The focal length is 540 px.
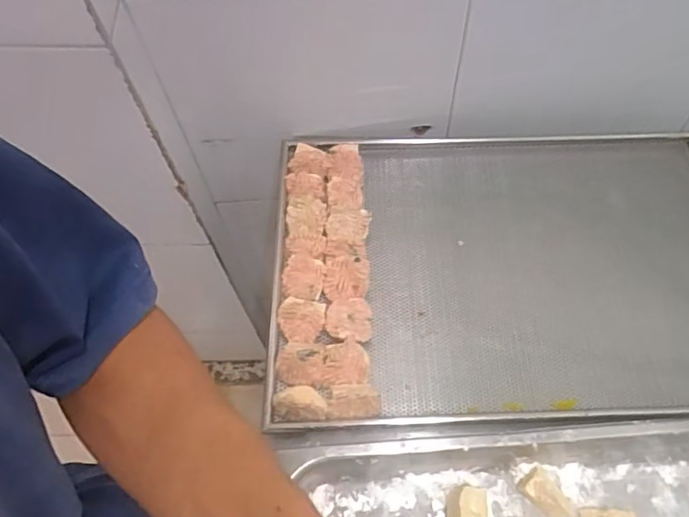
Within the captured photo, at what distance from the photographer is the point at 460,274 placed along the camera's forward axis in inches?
27.91

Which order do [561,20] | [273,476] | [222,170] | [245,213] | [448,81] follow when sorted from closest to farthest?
1. [273,476]
2. [561,20]
3. [448,81]
4. [222,170]
5. [245,213]

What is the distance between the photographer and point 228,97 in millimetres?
808

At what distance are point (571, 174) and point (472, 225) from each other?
0.560 ft

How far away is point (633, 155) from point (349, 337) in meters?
0.51

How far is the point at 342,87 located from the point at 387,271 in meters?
0.32

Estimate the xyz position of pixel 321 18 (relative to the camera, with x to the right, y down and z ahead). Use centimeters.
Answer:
(-2.8, -30.6, 69.5)

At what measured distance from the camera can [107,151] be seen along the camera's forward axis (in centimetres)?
73.2

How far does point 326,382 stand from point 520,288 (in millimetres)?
278

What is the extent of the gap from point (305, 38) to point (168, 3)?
0.18 meters

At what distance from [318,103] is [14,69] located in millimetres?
412

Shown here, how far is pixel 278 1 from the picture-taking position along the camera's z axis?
661 mm

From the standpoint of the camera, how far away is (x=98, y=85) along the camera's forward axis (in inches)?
25.01

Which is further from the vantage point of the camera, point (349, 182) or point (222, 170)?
point (222, 170)

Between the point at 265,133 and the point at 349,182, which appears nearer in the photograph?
the point at 349,182

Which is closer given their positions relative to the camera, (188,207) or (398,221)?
(398,221)

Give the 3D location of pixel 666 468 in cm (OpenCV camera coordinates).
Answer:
(35.3, 23.0, 56.6)

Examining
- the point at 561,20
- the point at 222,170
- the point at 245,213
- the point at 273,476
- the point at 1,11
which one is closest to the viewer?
the point at 273,476

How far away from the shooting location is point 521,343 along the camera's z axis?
652 millimetres

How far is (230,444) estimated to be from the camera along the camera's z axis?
0.30 m

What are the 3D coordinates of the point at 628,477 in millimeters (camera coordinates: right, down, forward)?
(310, 239, 567)

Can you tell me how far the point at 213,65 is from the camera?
29.83 inches

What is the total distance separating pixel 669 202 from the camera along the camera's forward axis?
73.9 cm
